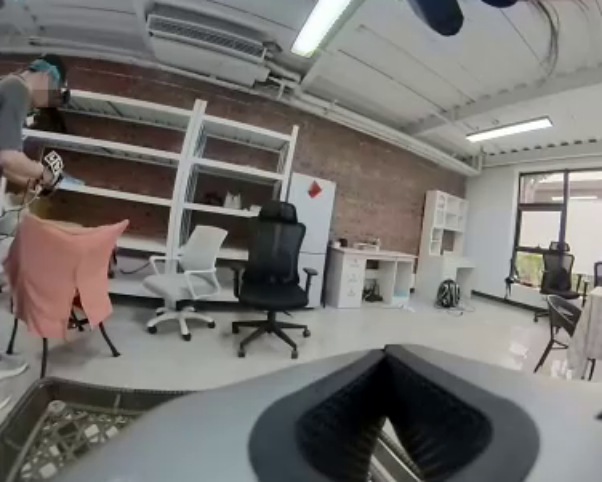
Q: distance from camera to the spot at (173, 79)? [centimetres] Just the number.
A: 232.5
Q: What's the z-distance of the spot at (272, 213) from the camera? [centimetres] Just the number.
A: 200.8
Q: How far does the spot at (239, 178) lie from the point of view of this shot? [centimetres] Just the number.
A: 260.7
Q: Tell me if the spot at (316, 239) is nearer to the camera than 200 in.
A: Yes.
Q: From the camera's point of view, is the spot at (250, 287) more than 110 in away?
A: No.
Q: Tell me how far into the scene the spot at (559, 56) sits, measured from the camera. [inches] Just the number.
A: 36.5
